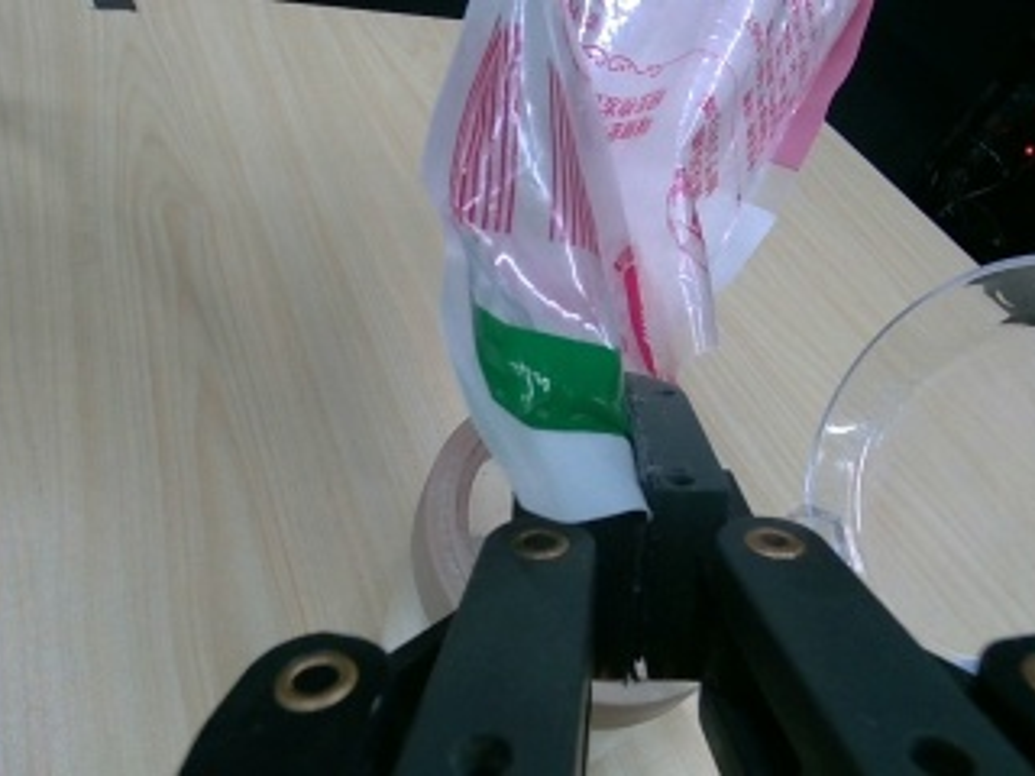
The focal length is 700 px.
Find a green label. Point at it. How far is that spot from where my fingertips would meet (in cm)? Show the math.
Where the fingertips would meet: at (607, 441), depth ≈ 11.2 cm
Green label: at (554, 379), depth ≈ 9.3 cm
Forward = object depth − fingertip depth = 9.3 − 11.2 = -1.9 cm
Right of the fingertips ≈ -0.8 cm
Down from the fingertips ≈ -1.0 cm
Total distance = √(forward² + right² + down²) = √((-1.9)² + (-0.8)² + (-1.0)²) = 2.3 cm
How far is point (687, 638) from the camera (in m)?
0.084
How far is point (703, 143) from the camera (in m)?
0.127
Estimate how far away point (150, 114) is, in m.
0.347
